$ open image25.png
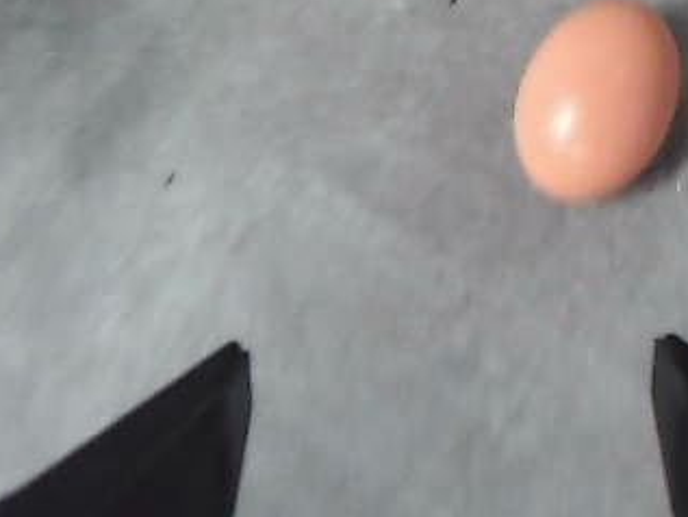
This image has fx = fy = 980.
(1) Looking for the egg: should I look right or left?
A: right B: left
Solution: A
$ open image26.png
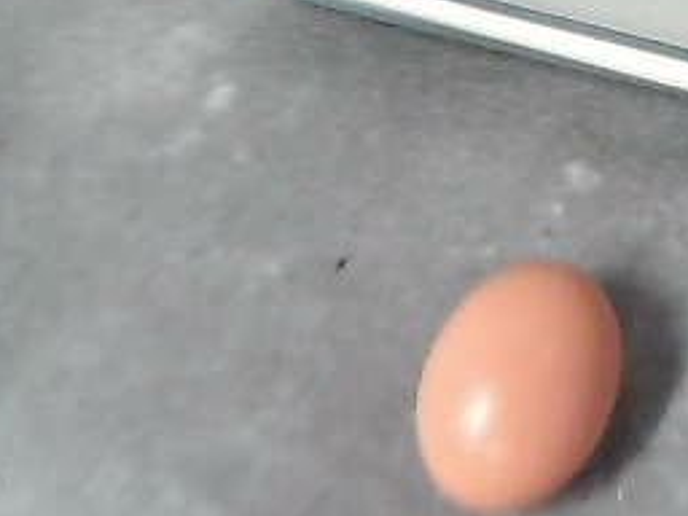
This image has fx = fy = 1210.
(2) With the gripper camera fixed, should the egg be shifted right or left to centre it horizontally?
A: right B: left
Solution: B
